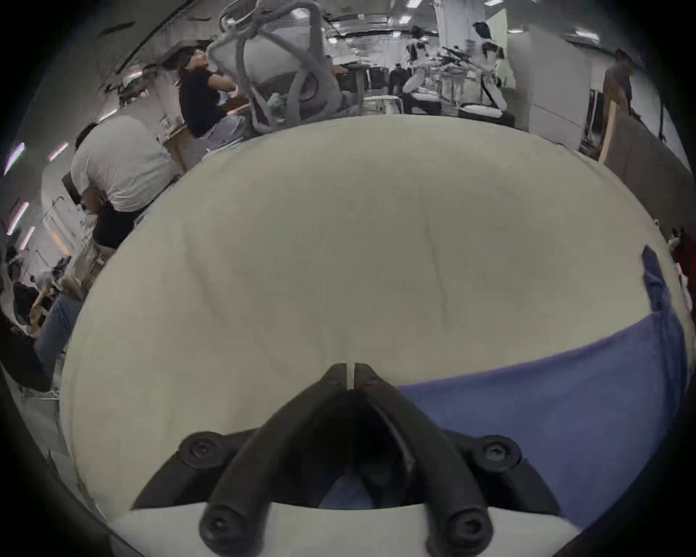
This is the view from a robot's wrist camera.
> Checking: how far is the point at (367,203) from my camera right now? Report lengths in mm.
227
> Compare the depth of the point at (295,201) and the point at (207,375); which is closer to the camera?
point at (207,375)
> Is the point at (370,266) at a shallower depth than the point at (317,131)?
Yes
> Checking: how far is the point at (509,371) from my camera right now? Report lengths in mm.
102
> Quick one: depth of the point at (218,410)? Report lengths in mm.
114
